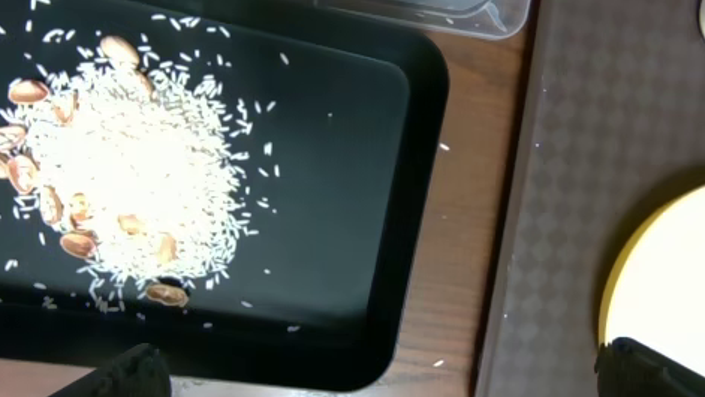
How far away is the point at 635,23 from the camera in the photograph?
0.292m

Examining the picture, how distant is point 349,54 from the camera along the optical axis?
10.64 inches

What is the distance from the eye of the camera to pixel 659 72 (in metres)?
0.297

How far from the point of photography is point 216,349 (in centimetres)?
26.8

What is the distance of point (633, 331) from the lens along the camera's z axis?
1.029 feet

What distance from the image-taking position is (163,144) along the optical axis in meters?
0.261

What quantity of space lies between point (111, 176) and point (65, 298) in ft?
0.230

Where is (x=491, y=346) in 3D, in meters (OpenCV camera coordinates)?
(0.087, 0.093, 0.300)

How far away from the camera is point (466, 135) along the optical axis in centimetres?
28.6

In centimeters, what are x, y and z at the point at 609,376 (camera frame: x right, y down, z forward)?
(4.6, 3.2, 8.4)

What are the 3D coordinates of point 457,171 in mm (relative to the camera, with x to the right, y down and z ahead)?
(63, -16, 288)

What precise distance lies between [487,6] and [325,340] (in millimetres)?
215

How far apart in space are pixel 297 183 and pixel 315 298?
2.65 inches

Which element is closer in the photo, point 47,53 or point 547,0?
point 47,53

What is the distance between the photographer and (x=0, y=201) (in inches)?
10.01

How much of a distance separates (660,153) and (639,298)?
96mm

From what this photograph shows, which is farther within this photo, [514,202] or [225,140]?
[514,202]

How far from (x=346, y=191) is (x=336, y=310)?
7.0 centimetres

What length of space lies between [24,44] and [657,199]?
1.232 ft

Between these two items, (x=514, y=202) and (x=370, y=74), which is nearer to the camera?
(x=370, y=74)

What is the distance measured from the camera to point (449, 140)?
28.5 centimetres
